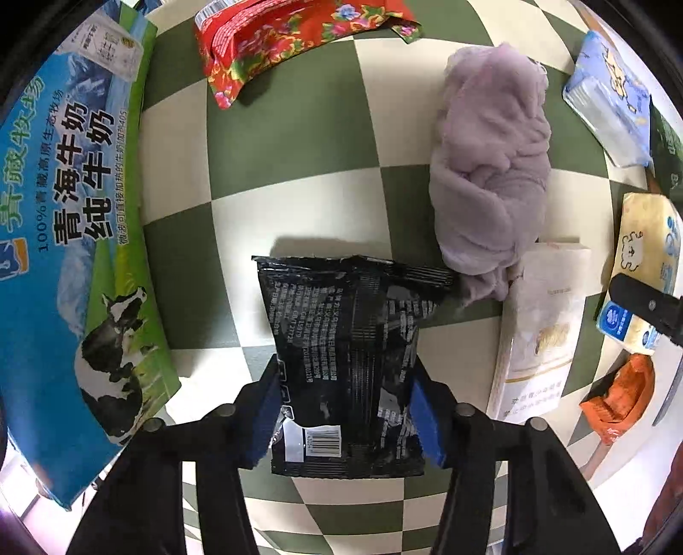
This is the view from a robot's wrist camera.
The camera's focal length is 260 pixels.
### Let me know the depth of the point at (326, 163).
10.2 centimeters

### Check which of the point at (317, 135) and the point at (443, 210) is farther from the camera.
the point at (317, 135)

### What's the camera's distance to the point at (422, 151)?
9.9 centimeters

